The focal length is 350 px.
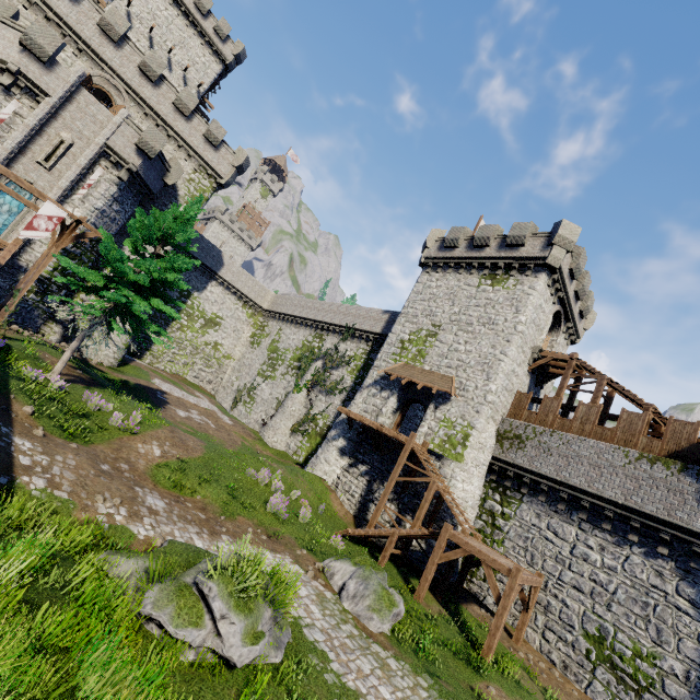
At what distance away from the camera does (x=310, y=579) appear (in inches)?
472

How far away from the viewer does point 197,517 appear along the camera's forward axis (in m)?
12.0

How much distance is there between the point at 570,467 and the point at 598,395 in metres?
4.97

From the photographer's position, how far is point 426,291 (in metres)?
28.2

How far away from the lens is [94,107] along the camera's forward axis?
23.9 metres

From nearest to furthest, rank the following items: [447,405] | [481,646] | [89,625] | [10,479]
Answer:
[89,625], [10,479], [481,646], [447,405]

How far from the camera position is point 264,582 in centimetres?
738

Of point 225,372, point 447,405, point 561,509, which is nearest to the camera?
point 561,509

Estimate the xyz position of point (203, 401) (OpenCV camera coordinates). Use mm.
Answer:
(-14628, 5205, 35062)

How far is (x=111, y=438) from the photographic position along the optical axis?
13.8 m

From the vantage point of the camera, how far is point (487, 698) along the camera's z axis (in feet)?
33.9

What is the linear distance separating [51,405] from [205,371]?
32046mm

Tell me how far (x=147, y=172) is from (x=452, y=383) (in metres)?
27.5

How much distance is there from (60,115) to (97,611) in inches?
1171

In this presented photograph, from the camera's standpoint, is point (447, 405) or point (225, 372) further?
point (225, 372)

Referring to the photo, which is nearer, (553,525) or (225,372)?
(553,525)

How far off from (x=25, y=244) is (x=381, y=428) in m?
26.2

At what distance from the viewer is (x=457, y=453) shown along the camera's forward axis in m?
20.4

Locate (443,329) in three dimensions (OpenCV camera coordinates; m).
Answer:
(6.78, -1.47, 25.36)

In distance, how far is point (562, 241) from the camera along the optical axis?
888 inches

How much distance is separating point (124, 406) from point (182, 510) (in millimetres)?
8163

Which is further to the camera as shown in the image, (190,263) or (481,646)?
(190,263)

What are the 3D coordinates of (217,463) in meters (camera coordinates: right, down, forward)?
(-6.32, 5.38, 16.64)
